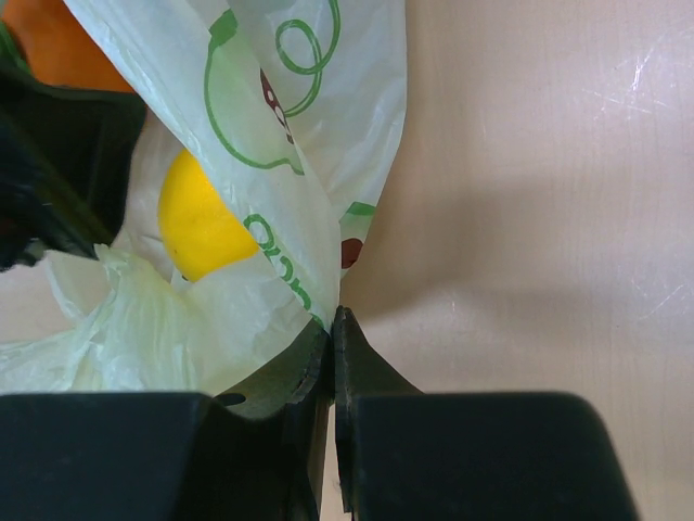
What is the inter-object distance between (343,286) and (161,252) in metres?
0.124

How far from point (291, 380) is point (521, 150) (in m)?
0.128

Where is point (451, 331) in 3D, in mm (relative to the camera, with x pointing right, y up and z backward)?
(46, -30, -192)

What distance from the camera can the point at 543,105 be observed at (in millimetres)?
157

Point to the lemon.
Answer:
(201, 228)

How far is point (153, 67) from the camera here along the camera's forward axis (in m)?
0.103

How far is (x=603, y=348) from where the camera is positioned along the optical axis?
0.164m

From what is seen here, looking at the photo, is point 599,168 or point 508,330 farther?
point 508,330

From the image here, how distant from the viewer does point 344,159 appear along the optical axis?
177 mm

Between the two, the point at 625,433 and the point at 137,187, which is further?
the point at 137,187

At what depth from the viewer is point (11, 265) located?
0.158 metres

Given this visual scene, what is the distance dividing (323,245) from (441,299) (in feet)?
0.255

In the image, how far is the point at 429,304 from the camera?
0.194 meters

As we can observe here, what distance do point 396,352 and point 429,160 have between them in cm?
9.1

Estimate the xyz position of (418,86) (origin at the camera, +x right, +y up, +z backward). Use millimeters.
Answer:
(28, 73, -176)

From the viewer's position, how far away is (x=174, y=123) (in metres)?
0.108

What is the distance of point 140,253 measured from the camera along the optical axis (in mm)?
270
